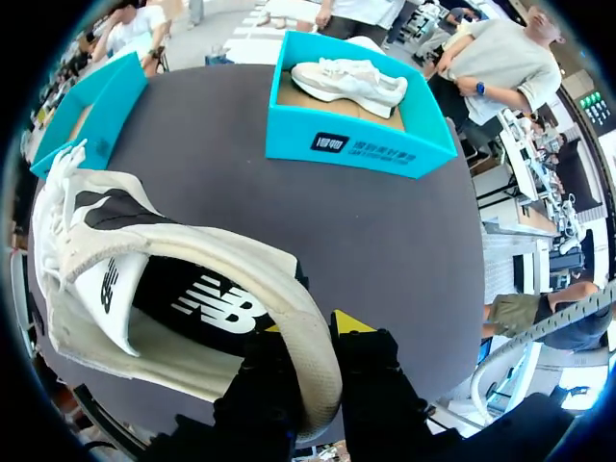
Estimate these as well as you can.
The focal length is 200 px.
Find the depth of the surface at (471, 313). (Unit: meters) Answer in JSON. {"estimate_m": 0.463}
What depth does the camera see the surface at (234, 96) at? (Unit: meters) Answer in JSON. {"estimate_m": 0.356}
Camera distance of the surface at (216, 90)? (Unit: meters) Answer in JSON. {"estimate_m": 0.344}
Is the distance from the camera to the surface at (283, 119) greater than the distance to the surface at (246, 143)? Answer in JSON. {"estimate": false}
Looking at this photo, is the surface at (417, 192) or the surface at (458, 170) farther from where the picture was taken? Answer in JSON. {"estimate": "surface at (458, 170)"}
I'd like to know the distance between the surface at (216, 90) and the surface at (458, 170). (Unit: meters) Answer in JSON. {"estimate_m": 0.750}
